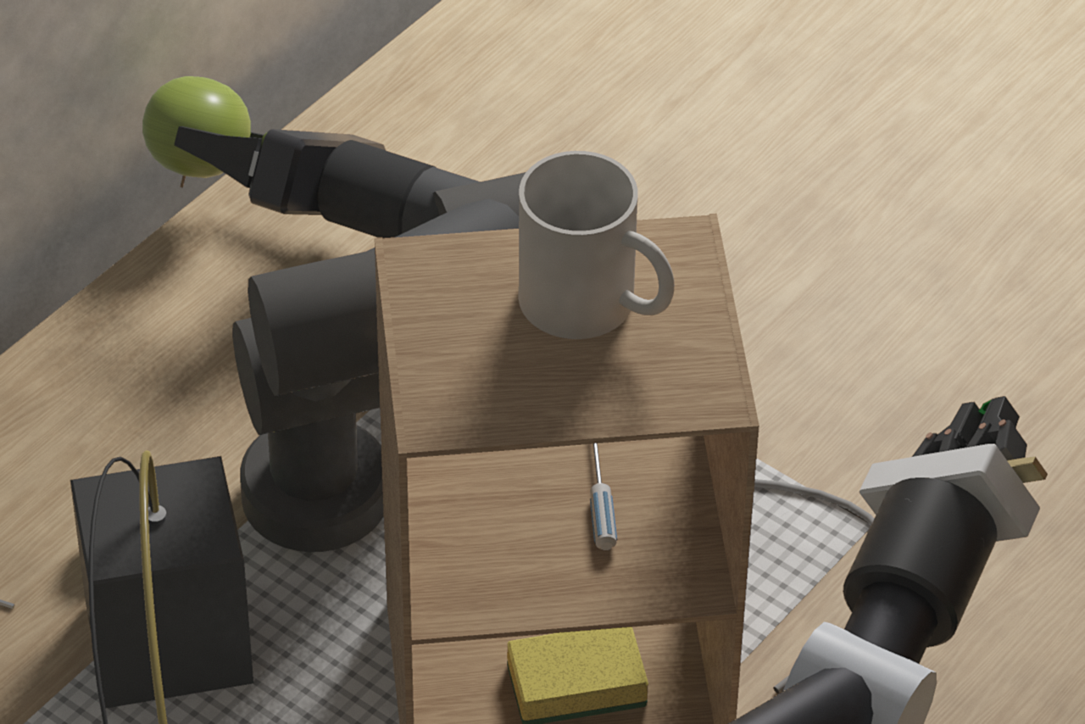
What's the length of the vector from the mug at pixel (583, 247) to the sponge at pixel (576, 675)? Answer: roughly 0.43 metres
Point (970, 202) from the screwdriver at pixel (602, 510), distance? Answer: Around 0.62 metres, point to point.
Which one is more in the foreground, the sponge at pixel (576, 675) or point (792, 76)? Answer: The sponge at pixel (576, 675) is nearer.
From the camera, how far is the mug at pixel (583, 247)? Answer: Around 2.33 metres.
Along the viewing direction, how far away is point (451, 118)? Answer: Roughly 3.07 metres.
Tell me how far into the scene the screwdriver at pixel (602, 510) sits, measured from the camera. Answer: 2.52 metres or so.
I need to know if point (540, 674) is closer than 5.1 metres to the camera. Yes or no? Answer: Yes
